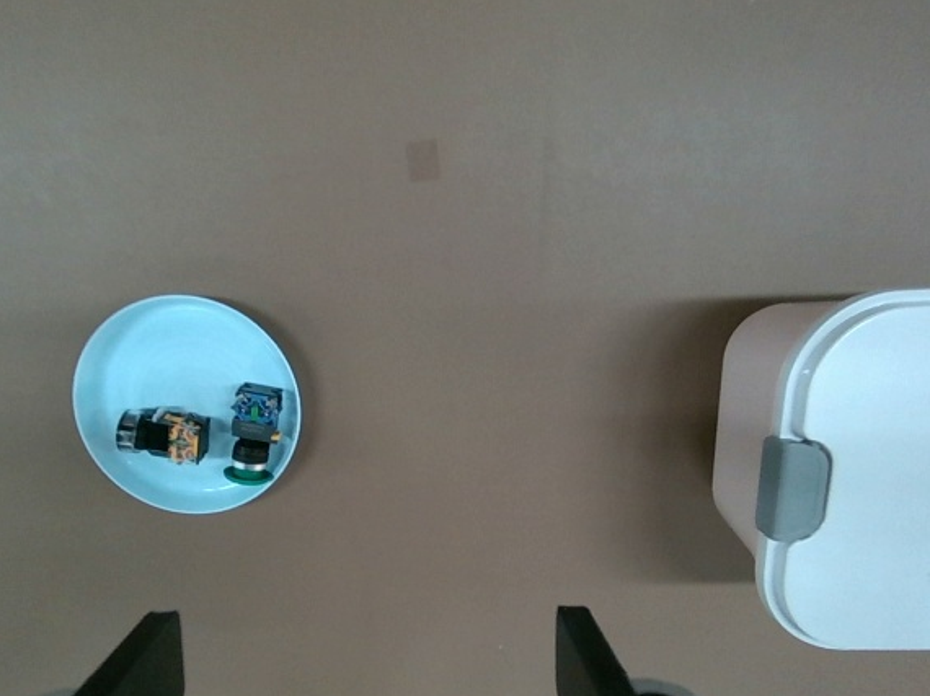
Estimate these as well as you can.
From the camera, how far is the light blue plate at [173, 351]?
20.6 in, roughly.
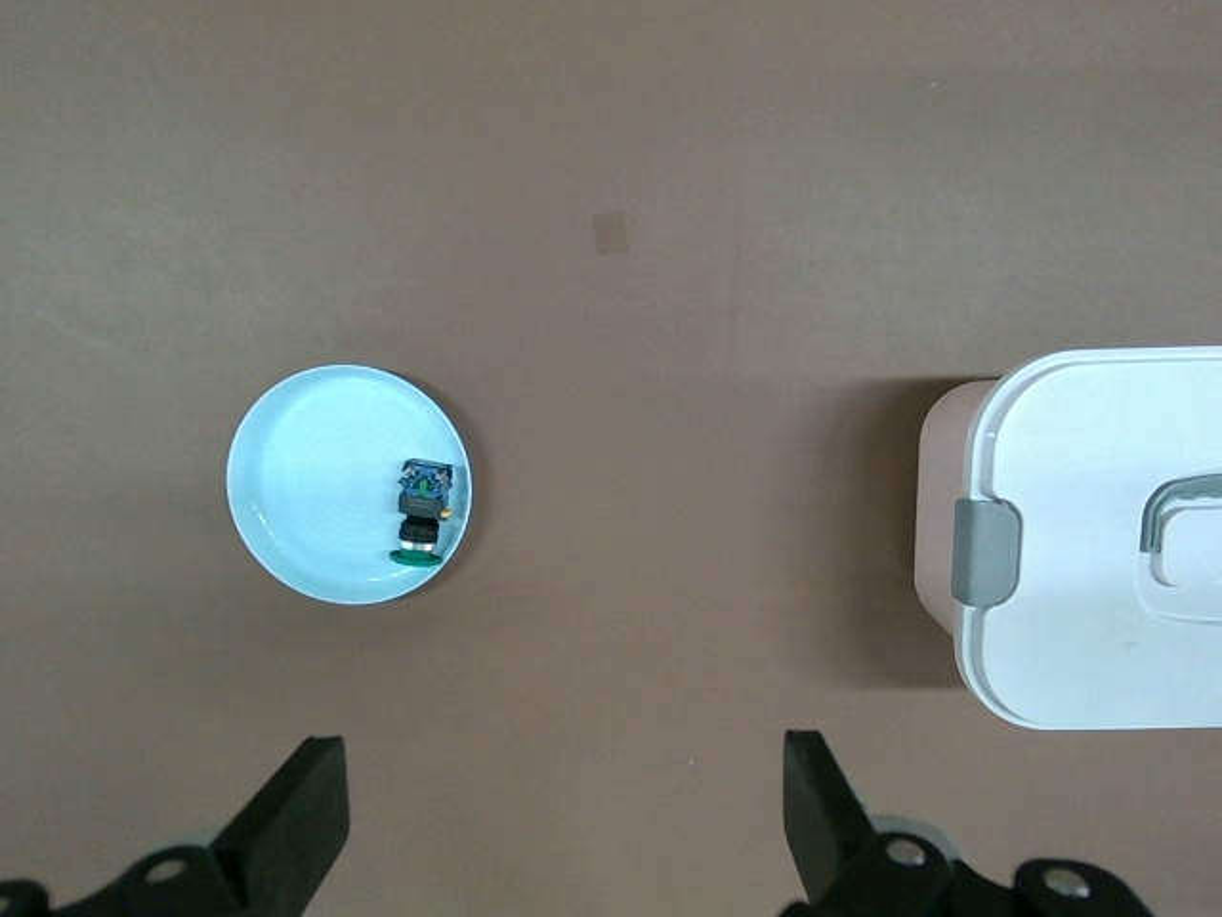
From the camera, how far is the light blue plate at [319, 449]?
22.6 in, roughly.
